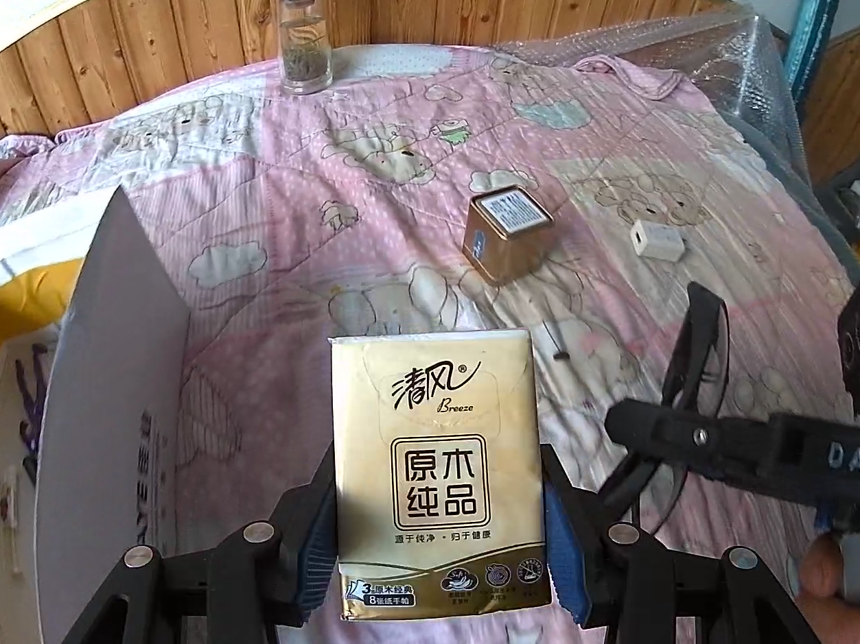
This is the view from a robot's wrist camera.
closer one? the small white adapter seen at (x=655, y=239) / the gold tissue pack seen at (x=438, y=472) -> the gold tissue pack
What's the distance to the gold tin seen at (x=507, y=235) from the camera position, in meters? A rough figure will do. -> about 0.27 meters
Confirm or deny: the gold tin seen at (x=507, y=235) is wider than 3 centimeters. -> yes
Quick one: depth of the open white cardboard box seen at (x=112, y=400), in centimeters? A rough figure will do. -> about 15 centimeters
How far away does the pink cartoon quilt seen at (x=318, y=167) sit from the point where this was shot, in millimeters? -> about 366 millimeters
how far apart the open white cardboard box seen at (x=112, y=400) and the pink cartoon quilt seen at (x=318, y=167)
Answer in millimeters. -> about 291 millimeters
